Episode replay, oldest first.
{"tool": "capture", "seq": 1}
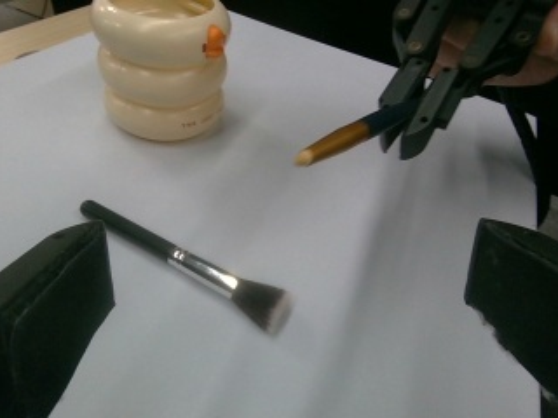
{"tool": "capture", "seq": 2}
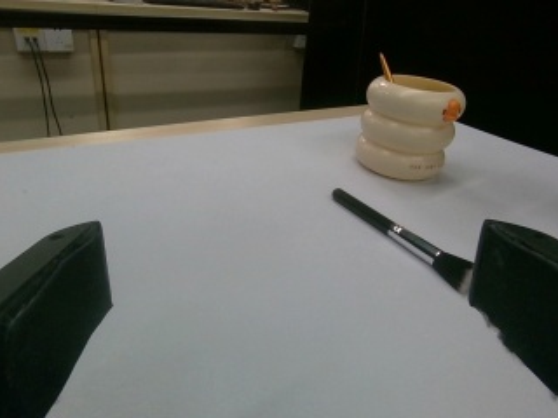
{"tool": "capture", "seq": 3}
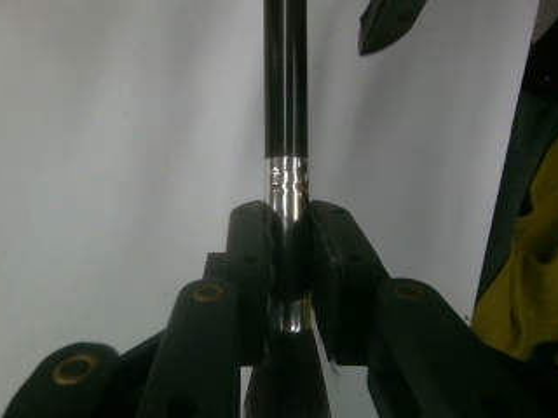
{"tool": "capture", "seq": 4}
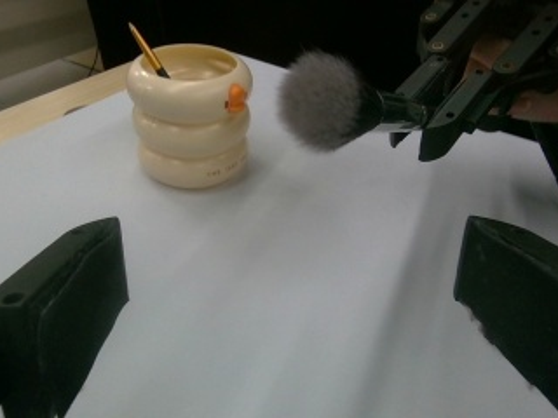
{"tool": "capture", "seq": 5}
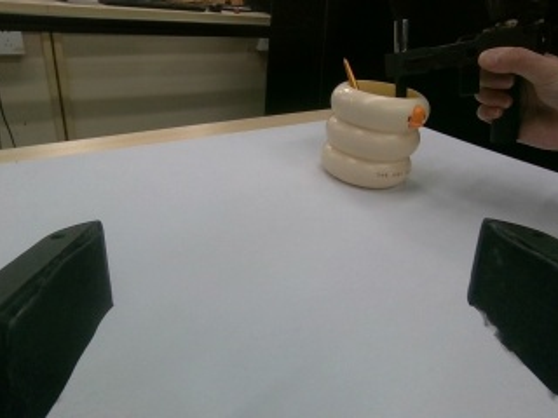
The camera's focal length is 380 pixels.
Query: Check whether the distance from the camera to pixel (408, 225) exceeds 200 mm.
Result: Yes.
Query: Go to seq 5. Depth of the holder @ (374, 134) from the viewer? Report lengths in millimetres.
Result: 388
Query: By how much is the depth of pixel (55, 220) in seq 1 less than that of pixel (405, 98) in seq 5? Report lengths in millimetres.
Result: 176
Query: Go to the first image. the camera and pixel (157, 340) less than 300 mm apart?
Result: Yes.
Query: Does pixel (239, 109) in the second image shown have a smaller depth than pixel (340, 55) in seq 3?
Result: No.
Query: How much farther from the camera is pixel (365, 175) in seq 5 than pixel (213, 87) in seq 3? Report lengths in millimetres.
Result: 224
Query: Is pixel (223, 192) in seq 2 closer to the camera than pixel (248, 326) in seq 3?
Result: No.
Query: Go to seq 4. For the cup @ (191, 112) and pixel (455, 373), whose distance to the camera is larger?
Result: cup @ (191, 112)
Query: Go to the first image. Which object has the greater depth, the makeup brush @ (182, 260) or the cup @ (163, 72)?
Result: cup
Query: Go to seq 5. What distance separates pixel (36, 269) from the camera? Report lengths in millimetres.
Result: 63
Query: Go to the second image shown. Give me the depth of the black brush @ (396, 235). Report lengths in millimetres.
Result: 320
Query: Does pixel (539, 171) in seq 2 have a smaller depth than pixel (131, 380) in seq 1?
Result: No.
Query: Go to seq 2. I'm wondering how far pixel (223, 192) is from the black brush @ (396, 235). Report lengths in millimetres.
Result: 159
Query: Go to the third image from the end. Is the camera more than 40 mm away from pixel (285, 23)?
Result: Yes.
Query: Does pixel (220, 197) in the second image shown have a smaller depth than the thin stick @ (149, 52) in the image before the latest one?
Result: No.
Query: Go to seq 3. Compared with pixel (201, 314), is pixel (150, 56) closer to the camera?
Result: No.
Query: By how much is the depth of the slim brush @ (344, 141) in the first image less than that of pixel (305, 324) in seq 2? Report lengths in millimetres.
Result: 115
